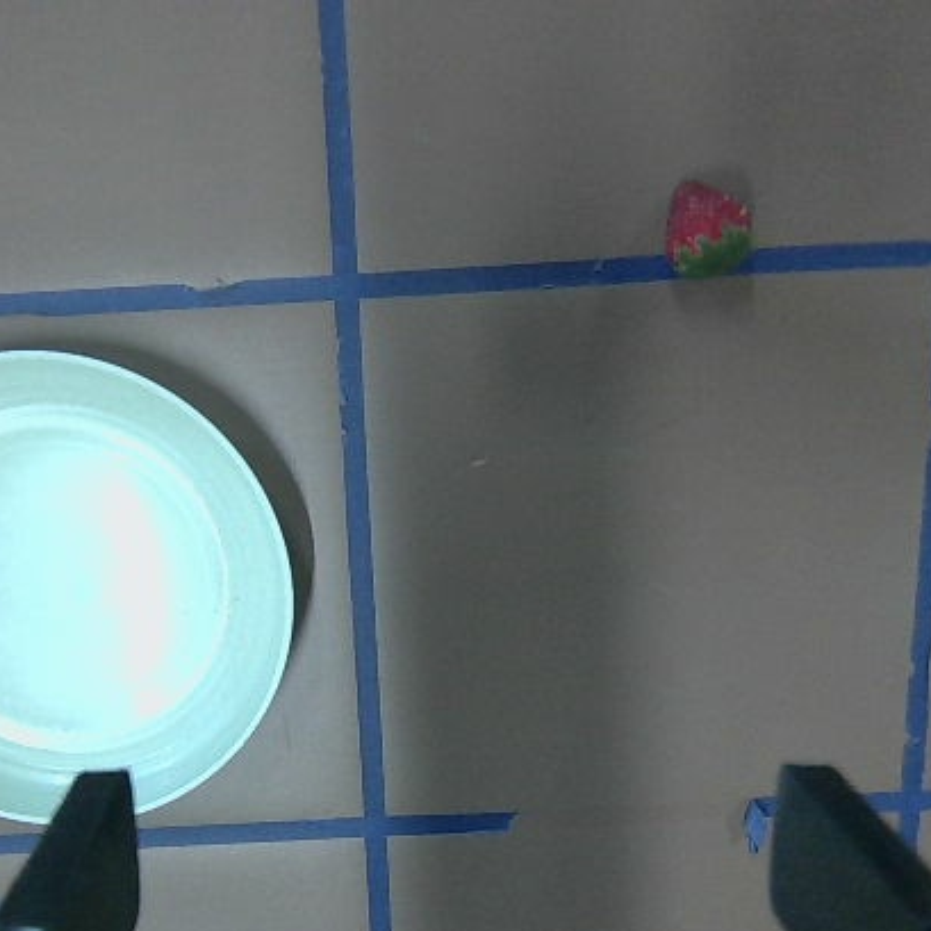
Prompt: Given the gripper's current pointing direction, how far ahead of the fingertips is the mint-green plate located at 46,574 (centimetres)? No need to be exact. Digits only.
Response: 28

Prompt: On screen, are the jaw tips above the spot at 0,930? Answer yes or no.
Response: yes

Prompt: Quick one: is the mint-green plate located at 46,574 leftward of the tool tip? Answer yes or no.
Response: yes

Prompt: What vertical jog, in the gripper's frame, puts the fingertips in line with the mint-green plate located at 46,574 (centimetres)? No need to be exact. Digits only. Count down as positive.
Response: 3

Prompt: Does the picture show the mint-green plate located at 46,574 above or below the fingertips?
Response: above

